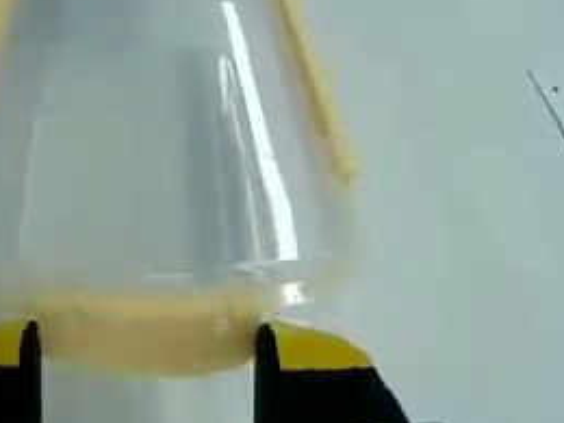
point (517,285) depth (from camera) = 264mm.
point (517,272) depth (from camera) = 269mm.
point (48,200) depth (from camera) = 205mm.
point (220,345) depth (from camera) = 121mm.
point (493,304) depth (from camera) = 252mm.
